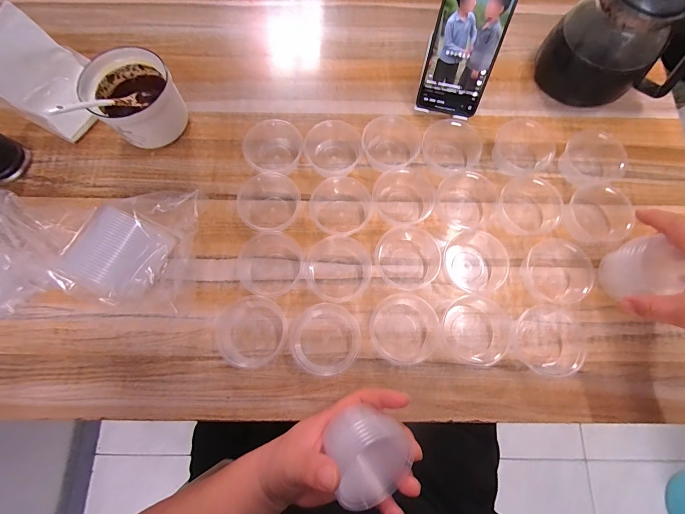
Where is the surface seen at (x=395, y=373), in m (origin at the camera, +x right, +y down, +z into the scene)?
(0.057, 0.123, 0.333)

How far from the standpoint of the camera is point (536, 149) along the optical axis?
403 millimetres

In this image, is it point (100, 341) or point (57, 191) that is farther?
point (57, 191)

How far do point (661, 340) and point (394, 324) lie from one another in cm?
29.1

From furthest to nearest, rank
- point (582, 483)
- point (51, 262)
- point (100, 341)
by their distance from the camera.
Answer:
point (582, 483) > point (100, 341) > point (51, 262)

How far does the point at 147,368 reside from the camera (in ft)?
1.089

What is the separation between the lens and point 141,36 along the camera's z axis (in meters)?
0.447

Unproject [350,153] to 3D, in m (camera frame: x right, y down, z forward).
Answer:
(0.010, -0.132, 0.405)

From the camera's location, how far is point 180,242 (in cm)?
35.0

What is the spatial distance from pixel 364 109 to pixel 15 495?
115.1 centimetres

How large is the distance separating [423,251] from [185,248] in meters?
0.271

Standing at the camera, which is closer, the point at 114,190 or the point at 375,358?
the point at 375,358

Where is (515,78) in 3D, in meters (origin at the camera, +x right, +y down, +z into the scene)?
(0.240, -0.246, 0.437)

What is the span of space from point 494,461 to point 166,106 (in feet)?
2.150

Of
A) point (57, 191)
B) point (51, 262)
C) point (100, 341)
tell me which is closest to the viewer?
point (51, 262)

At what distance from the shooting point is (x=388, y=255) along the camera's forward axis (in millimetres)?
365

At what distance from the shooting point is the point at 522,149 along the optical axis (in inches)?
15.88

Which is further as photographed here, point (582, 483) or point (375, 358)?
point (582, 483)

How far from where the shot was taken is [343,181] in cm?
36.9

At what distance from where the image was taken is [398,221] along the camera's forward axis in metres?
0.372

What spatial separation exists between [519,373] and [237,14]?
1.972 feet

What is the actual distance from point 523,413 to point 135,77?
0.581 meters

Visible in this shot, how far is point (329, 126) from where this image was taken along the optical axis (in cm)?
36.6
